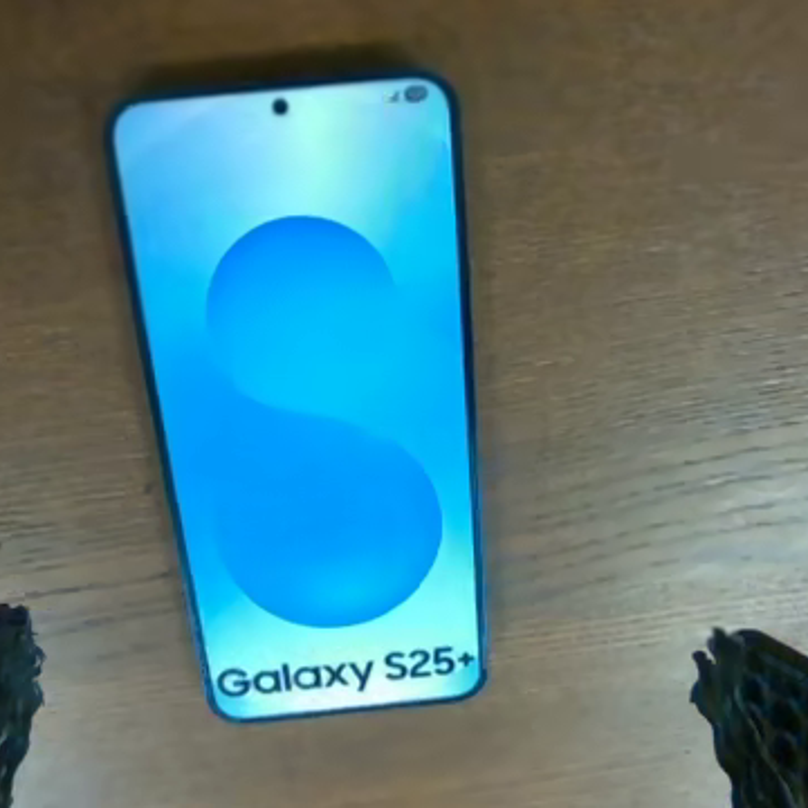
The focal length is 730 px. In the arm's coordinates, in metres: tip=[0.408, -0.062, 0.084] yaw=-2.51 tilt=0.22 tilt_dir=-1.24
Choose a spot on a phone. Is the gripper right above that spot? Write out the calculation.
Phone: pixel (290, 182)
Where the gripper would land: (358, 458)
Gap right in the image ≈ -0.015 m
Gap up in the image ≈ 0.064 m
Image right, in the arm's axes = (cos(yaw), sin(yaw)) = (cos(-2.51), sin(-2.51)) = (-0.807, -0.590)
Image up, in the arm's axes = (-sin(yaw), cos(yaw)) = (0.590, -0.807)
Move = gap right × image right + gap up × image up = -0.015 × (-0.807, -0.590) + 0.064 × (0.590, -0.807) = (0.050, -0.043) m
Goal = tip + move = (0.408, -0.062) + (0.050, -0.043) = (0.458, -0.105) m
Distance to move = √(0.050² + (-0.043)²) = 0.066 m
Lined up (within 0.02 m)? 0.066 ≥ 0.02, so no
